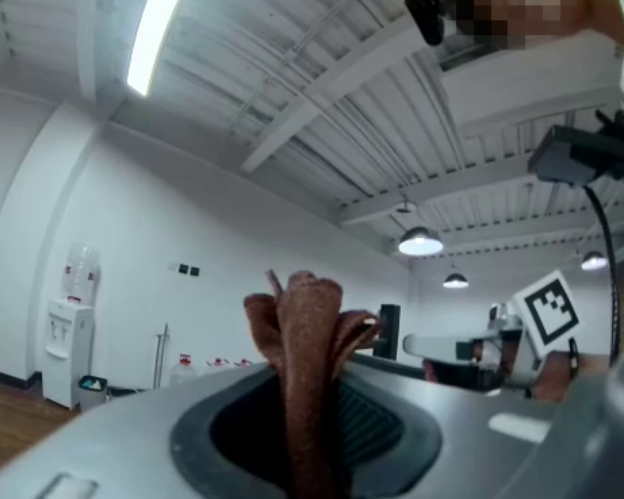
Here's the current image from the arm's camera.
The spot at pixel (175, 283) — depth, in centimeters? Approximately 171.9 centimeters.
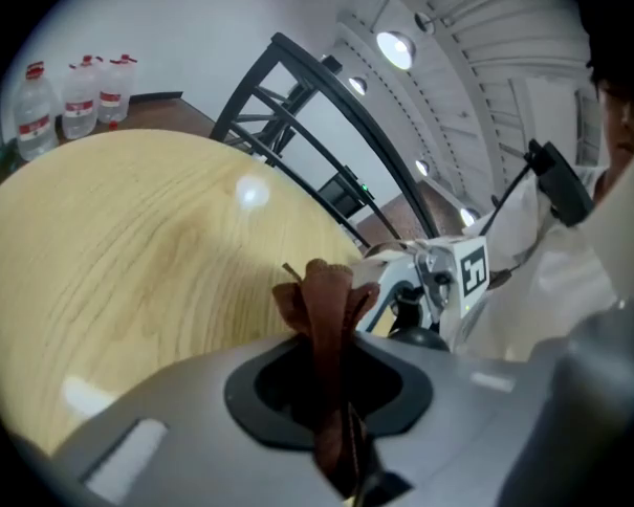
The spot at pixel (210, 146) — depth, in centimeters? Approximately 18.5 centimeters.
